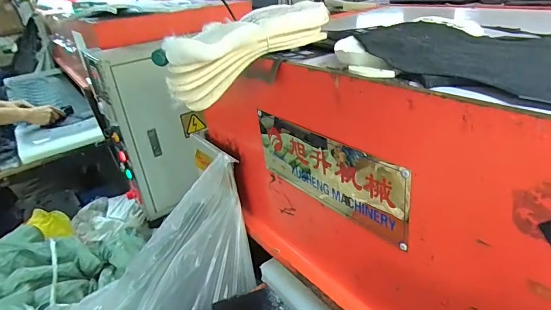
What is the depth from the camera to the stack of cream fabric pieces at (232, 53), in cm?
51.6
